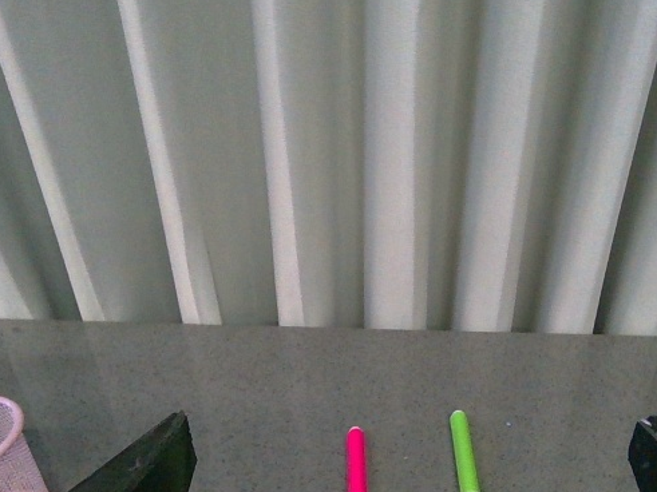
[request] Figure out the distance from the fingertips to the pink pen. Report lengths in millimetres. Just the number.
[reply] 350
